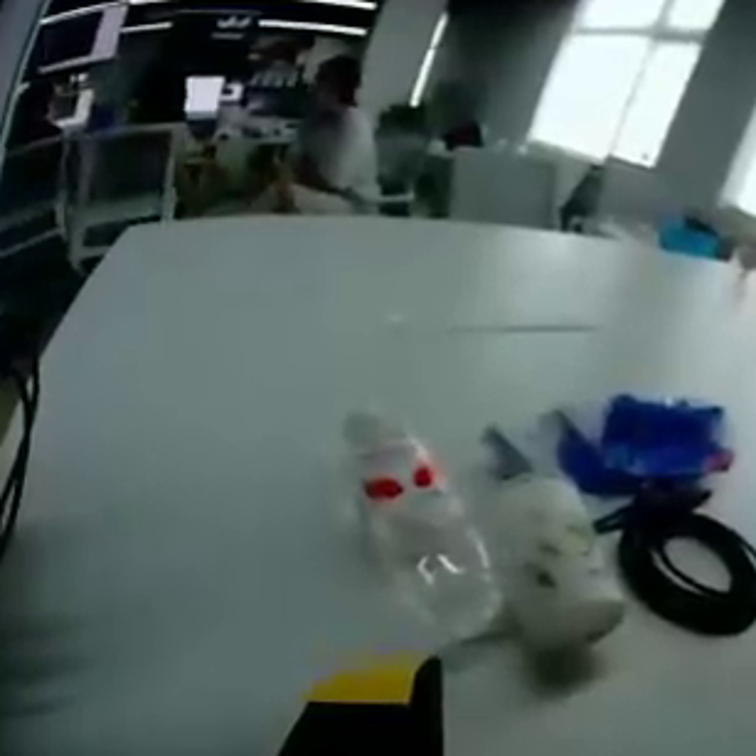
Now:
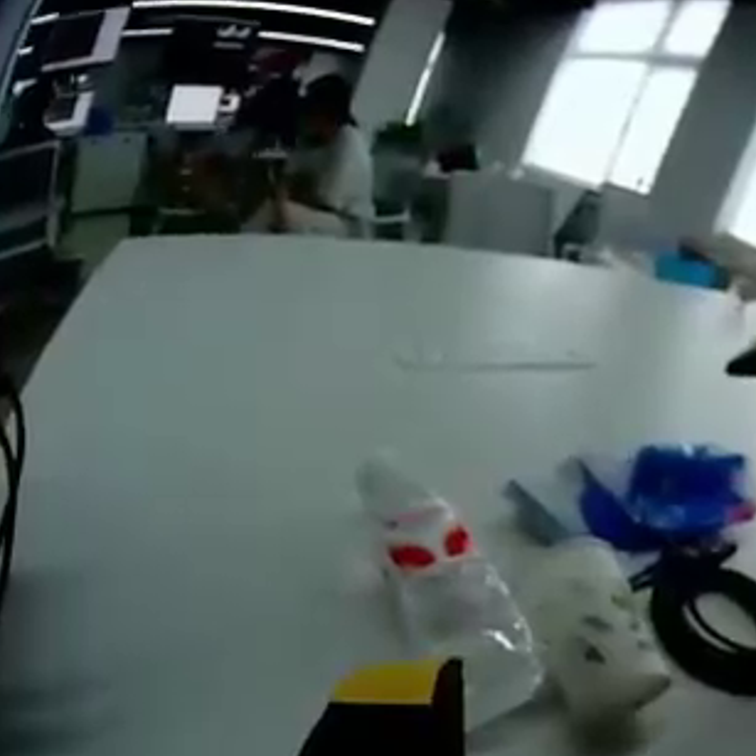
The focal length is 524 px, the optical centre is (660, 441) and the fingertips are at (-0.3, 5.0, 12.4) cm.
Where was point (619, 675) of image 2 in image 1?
[572, 604]
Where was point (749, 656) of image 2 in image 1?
[718, 599]
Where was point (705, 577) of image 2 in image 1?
[677, 522]
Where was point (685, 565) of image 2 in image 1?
[658, 510]
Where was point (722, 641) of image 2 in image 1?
[691, 584]
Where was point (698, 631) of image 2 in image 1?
[666, 574]
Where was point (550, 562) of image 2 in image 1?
[508, 493]
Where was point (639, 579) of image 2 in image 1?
[607, 522]
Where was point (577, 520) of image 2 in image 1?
[553, 466]
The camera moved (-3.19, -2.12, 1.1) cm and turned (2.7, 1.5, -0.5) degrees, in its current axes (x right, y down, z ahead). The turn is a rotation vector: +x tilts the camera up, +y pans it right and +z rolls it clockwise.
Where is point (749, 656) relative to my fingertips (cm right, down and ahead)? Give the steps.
Match in image 1: (718, 599)
Lens distortion: too large to triangulate
Estimated depth ≈ 31.7 cm
Right of the camera ≈ 5.8 cm
Down from the camera ≈ 14.0 cm
Offset = (right, down, depth) - fingertips = (5.8, 14.0, 31.7) - (-0.3, 5.0, 12.4) = (6.1, 9.0, 19.3) cm
If I closed now, would that point be between the fingertips? no
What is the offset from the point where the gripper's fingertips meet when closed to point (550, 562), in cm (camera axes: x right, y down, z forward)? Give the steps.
Match in image 1: (508, 493)
Lens distortion: small
Corrected for the turn = (508, 493) rotated by (-2.7, -1.5, 0.5) degrees = (492, 517)
Parallax in x = 492 - 550 = -58 px
Pixels from centre = 492 - 660 = -168 px
Depth = (focal length × move right - pixels from centre × move ahead) / parallax = (524 × (-3.19) - (-168) × 1.1) / (-58) = (-1671.56 - (-184.8)) / (-58) = -1486.76 / (-58) = 25.6 cm
Right of the camera ≈ -5.5 cm
Down from the camera ≈ 6.1 cm
Offset = (right, down, depth) - fingertips = (-5.5, 6.1, 25.6) - (-0.3, 5.0, 12.4) = (-5.2, 1.1, 13.2) cm
If I closed now, would that point be between the fingertips? no
